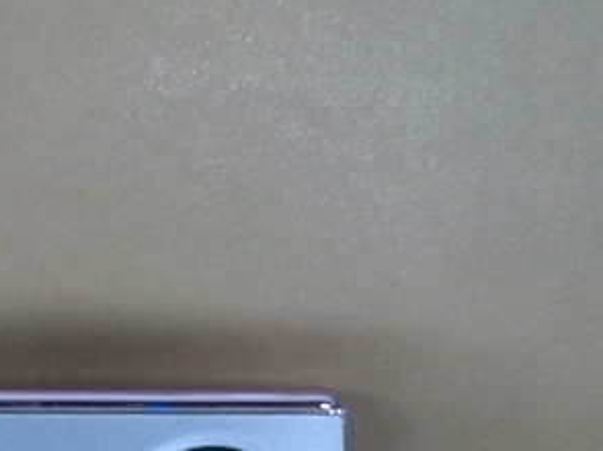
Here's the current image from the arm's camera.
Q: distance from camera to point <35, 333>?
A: Depth: 0.140 m.
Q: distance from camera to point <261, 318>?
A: Depth: 0.146 m.
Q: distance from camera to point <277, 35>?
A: Depth: 0.147 m.
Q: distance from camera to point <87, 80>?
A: Depth: 0.142 m.
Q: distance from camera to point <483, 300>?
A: Depth: 0.151 m.
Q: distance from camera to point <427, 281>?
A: Depth: 0.150 m.
